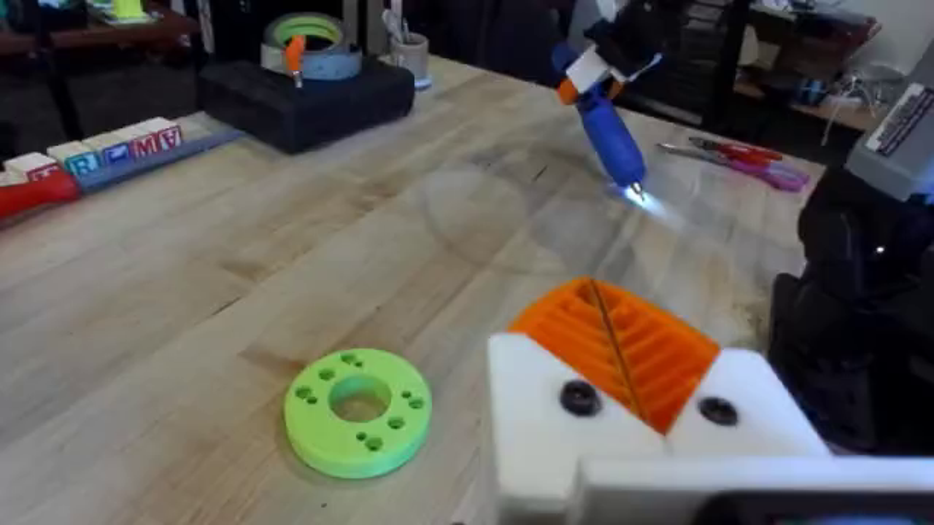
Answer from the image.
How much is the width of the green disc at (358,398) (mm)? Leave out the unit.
85
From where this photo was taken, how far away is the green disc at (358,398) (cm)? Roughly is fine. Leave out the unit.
34
